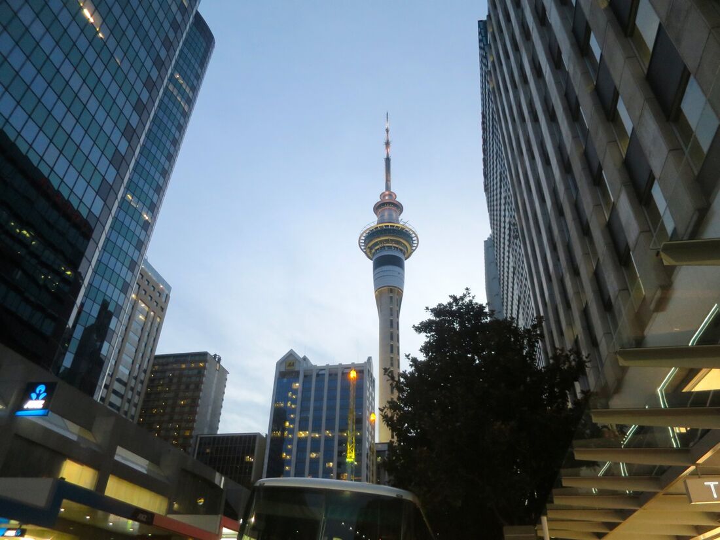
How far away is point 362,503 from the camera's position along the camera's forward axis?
35.9 feet

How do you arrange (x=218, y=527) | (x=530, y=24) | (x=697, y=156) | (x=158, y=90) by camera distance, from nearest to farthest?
1. (x=697, y=156)
2. (x=530, y=24)
3. (x=218, y=527)
4. (x=158, y=90)

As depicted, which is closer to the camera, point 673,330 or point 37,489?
point 673,330

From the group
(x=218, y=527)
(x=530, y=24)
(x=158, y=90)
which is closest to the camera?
(x=530, y=24)

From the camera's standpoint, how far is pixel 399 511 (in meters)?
11.0

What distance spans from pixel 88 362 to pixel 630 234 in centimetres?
6029

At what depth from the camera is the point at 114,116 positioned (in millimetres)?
52719

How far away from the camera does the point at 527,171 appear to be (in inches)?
1448

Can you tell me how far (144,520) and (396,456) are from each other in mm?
13314

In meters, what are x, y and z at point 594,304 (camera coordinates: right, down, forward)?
(10.46, 1.52, 22.52)

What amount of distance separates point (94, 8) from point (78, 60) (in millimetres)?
6464

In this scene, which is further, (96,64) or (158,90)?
(158,90)

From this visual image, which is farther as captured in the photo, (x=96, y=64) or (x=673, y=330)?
(x=96, y=64)

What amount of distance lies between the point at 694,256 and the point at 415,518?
8.22 metres

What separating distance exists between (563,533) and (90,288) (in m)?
55.9

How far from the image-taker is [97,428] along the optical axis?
27594 millimetres

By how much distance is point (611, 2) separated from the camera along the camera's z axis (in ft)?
55.2

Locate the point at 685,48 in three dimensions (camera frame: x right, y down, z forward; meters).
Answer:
(7.41, -5.05, 11.45)

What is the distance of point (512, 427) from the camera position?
17.2 meters

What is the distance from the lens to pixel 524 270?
50.8 m

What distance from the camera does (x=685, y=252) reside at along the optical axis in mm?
6668

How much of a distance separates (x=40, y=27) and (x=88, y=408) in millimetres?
33798

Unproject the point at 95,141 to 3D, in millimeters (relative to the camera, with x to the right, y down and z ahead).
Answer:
(-26304, -12810, 50031)
